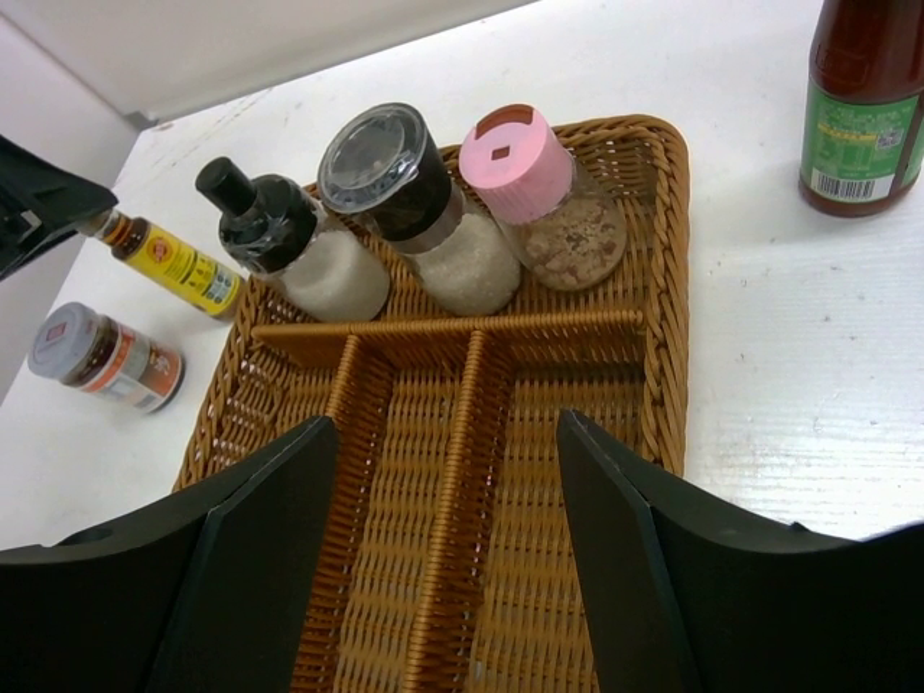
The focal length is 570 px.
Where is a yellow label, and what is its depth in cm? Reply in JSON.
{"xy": [197, 277], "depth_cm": 44.9}
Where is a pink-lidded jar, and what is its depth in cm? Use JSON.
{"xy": [563, 224], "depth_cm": 29.0}
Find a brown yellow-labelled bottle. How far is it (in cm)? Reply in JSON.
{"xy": [149, 249], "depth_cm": 41.6}
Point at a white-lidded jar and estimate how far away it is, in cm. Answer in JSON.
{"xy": [84, 350], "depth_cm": 41.8}
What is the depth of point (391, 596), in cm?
31.5
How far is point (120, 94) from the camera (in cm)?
76.1
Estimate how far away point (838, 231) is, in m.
0.30
